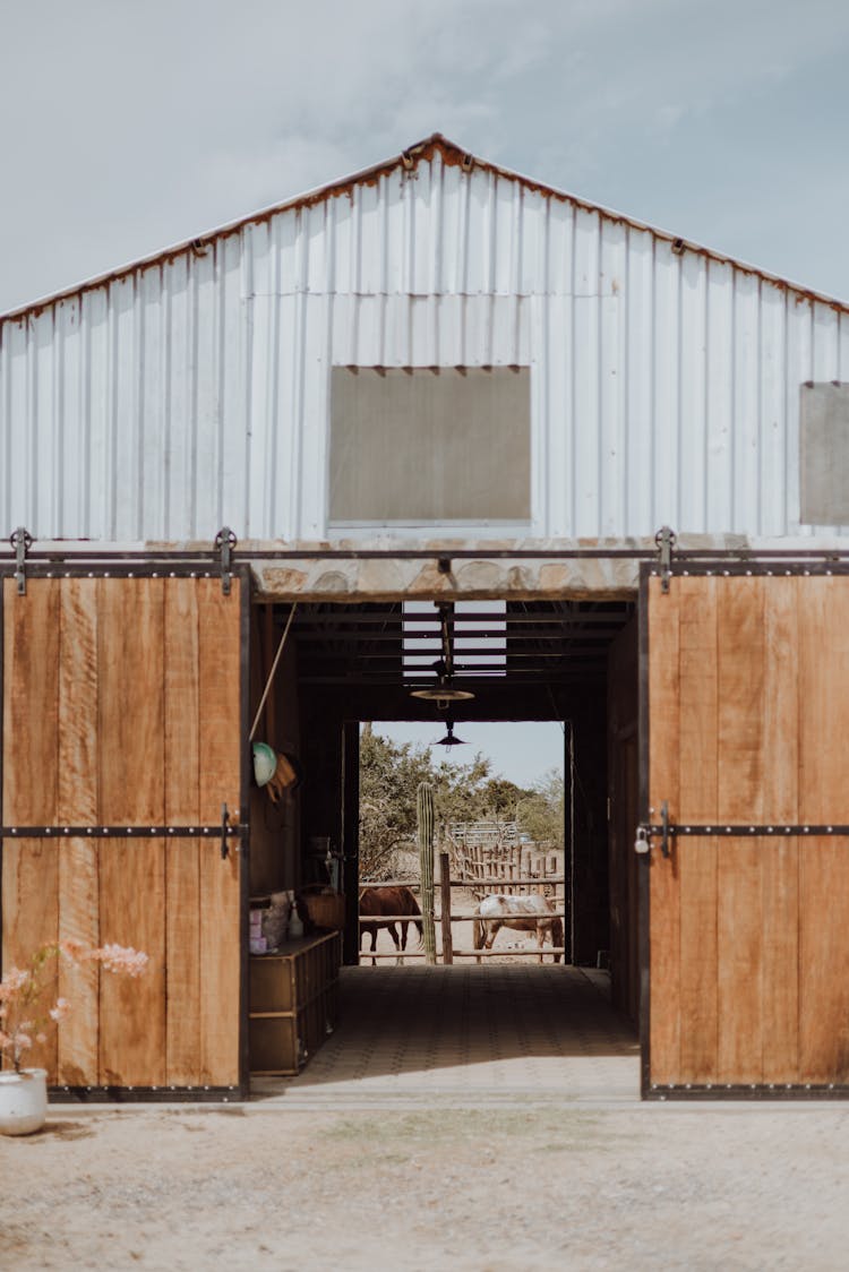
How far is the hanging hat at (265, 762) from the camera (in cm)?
889.1
